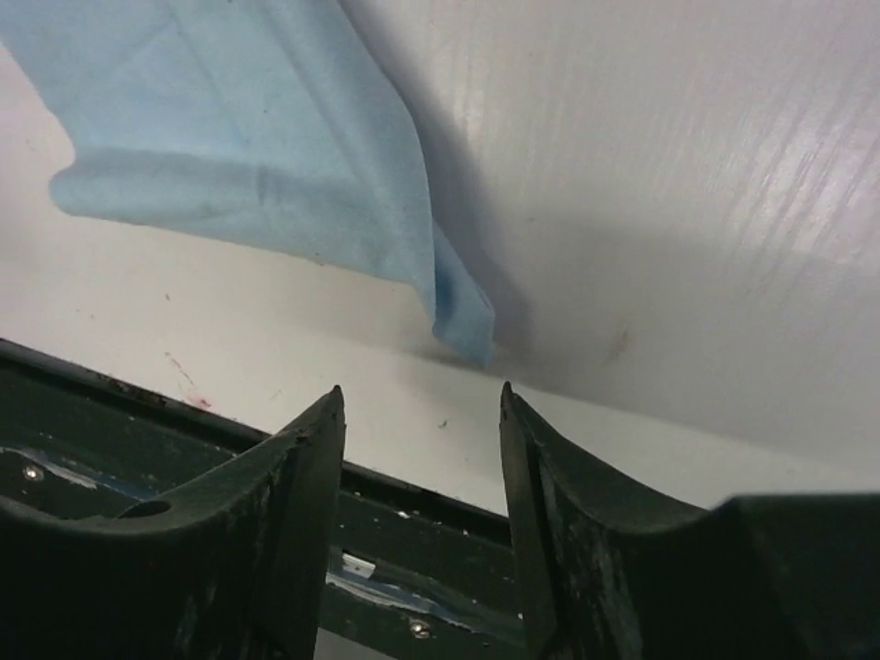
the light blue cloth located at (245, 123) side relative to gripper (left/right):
left
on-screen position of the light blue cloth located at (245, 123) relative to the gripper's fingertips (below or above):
above
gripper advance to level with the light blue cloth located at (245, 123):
5 cm
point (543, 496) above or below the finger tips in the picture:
below
